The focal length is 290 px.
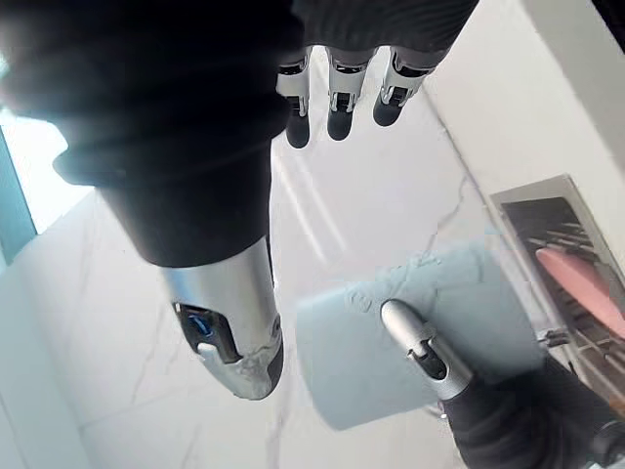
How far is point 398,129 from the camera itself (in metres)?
0.815

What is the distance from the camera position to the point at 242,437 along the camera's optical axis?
76.3 centimetres

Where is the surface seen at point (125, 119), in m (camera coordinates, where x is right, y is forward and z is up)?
(-0.029, 0.049, 0.021)

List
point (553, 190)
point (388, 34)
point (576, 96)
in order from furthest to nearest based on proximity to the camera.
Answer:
point (553, 190)
point (576, 96)
point (388, 34)

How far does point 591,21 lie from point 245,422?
911 mm

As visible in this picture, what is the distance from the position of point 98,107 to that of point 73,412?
1.321m

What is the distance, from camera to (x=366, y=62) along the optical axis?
0.123 m

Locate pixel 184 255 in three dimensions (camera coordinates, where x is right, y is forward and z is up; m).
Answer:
(-0.025, 0.062, -0.002)

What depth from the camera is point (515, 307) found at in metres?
0.167

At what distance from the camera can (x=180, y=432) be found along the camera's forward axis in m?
0.822

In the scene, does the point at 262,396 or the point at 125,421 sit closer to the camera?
the point at 262,396

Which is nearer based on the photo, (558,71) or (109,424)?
(558,71)

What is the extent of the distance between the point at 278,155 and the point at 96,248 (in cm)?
64.2

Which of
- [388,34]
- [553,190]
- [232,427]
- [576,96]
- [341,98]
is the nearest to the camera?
[388,34]

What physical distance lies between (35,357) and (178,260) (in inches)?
52.84

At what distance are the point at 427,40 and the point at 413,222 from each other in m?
0.760

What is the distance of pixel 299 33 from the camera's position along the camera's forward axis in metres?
0.064

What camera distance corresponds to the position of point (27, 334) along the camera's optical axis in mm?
1005

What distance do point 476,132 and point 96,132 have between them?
0.595 m

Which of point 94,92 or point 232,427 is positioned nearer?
point 94,92

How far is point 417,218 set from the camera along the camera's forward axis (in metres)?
0.800

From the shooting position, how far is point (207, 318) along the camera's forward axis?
7.2 cm

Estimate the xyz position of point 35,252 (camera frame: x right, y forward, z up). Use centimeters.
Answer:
(-93.4, 101.8, -2.6)
